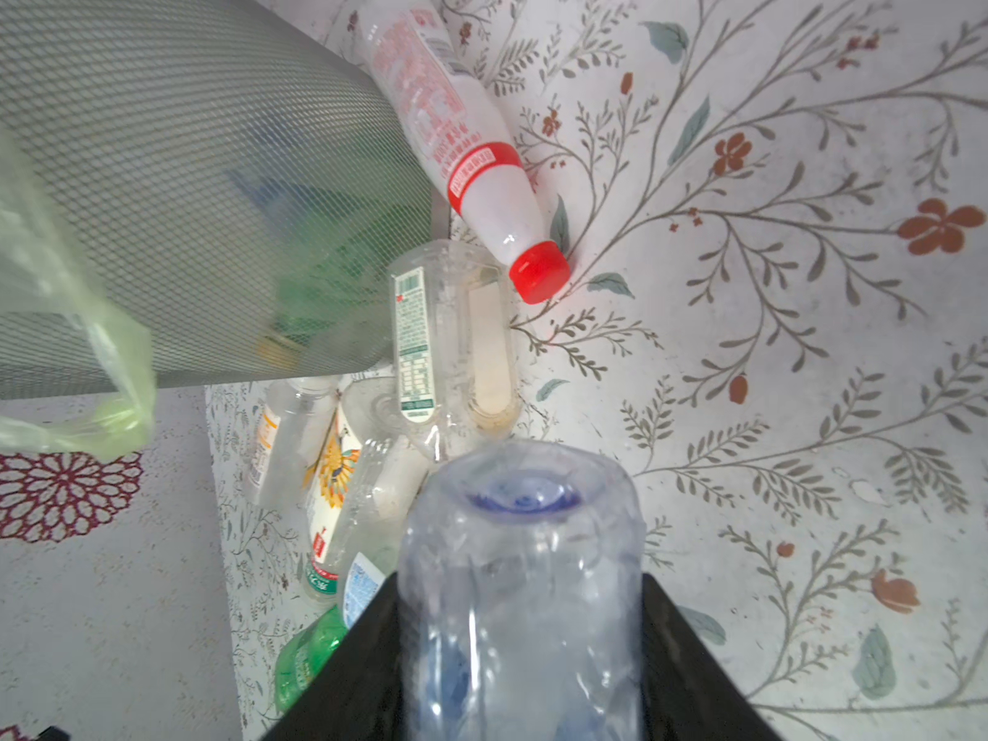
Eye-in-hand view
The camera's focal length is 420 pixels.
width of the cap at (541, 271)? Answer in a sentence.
Width-wise, the cap at (541, 271) comes in at 0.029 m.
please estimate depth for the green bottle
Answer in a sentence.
The distance from the camera to the green bottle is 0.306 m.
